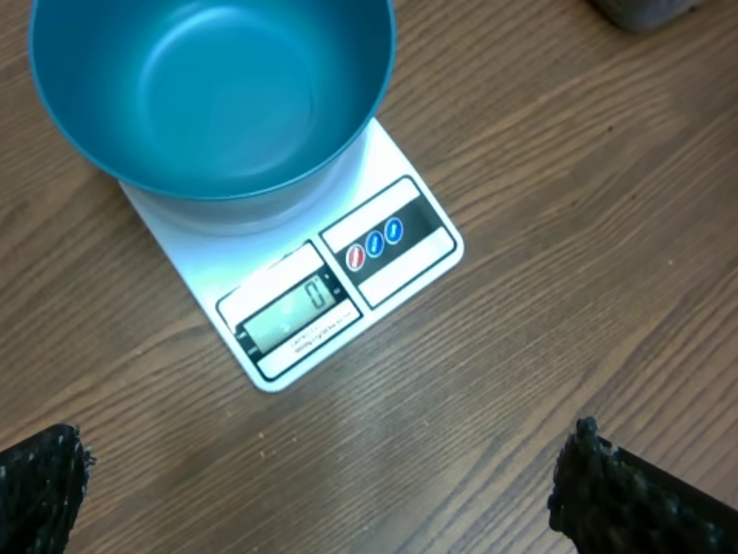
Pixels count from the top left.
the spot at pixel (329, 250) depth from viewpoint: 0.297 m
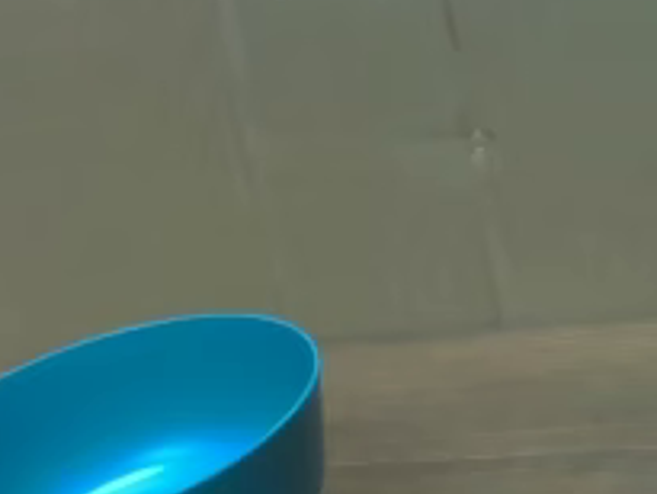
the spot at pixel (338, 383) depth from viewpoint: 0.629 m
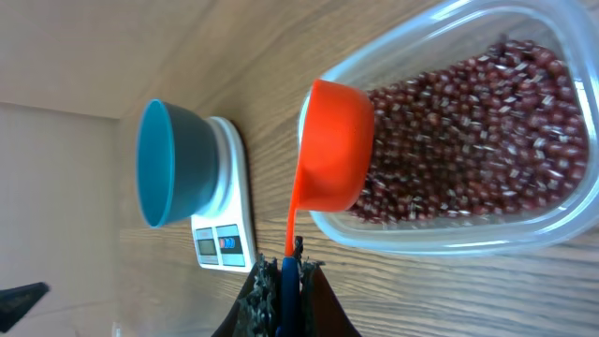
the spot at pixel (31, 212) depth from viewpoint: 0.902 m
